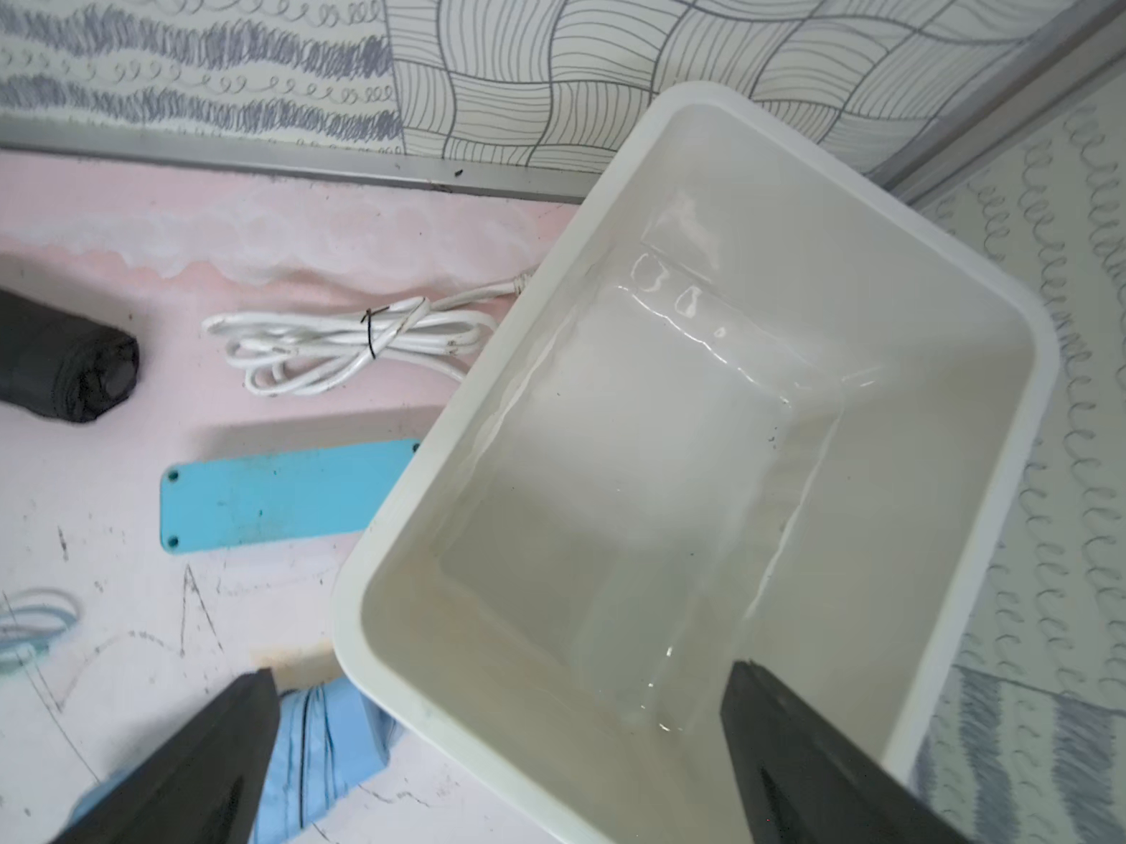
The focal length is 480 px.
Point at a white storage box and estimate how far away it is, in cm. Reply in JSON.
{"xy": [714, 468], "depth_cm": 34.7}
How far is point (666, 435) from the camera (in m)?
0.349
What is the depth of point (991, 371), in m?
0.232
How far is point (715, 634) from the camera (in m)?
0.305
